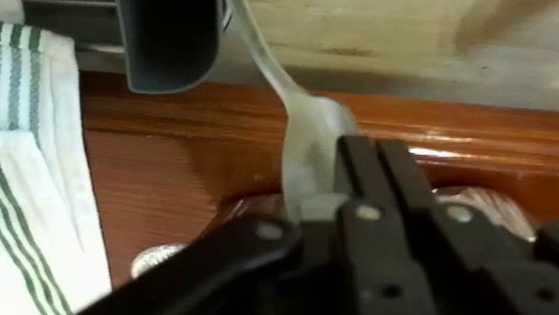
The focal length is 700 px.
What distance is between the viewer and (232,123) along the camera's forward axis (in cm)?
42.5

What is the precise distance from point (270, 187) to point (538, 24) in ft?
0.801

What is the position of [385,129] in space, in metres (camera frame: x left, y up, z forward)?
(-0.062, 0.017, 0.420)

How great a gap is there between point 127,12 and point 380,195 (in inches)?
9.77

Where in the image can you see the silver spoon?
(314,142)

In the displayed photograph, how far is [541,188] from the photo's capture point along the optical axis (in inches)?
17.00

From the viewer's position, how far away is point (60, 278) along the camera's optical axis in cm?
49.9

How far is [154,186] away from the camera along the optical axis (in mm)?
459

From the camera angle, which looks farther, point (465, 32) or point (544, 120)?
point (465, 32)

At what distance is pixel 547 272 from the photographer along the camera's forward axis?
10.6cm

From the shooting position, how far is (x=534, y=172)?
0.424 m

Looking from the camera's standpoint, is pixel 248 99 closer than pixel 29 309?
Yes

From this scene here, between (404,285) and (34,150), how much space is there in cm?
35.4

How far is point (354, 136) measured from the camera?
16.6 centimetres

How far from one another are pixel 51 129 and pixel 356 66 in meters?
0.264

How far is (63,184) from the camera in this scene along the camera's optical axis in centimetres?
43.7

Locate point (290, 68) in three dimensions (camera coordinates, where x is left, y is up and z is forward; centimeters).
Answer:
(-0.9, 7.4, 58.1)

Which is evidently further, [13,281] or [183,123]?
[13,281]
